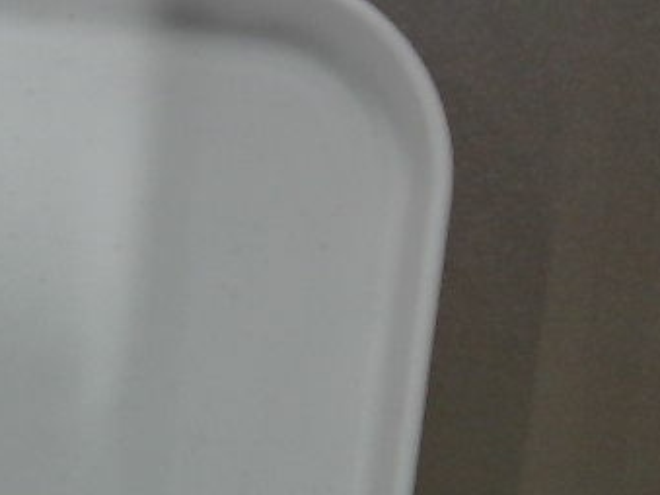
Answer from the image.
Is the point at (421, 455) less than 30 centimeters out from the lens?
Yes.
How far is the point at (324, 375) from me, looking through this camera? (Unit: cm)
15.8 centimeters.
Depth of the point at (24, 363) from the viewer? (Unit: cm)
15.7 centimeters.
